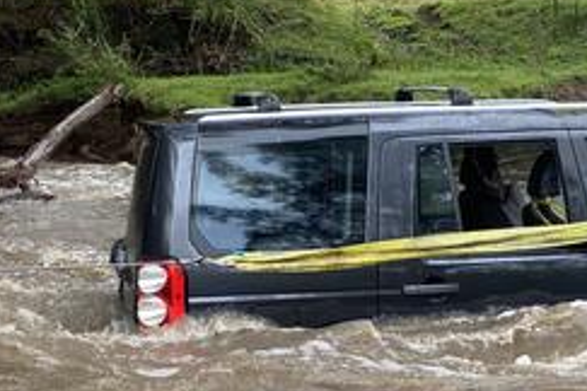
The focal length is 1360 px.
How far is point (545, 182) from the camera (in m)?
6.848
